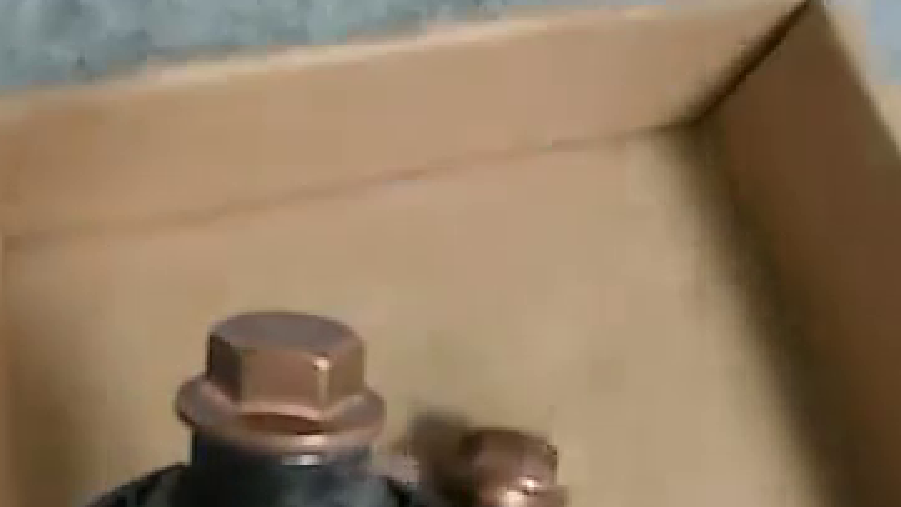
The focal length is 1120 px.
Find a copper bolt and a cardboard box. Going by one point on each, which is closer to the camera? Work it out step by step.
Copper bolt: pixel (283, 390), depth ≈ 11.4 cm
Cardboard box: pixel (660, 236), depth ≈ 21.7 cm
Depths: 11.4 < 21.7
Answer: copper bolt
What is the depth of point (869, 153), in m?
0.192
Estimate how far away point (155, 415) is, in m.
0.192
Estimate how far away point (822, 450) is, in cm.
20.2
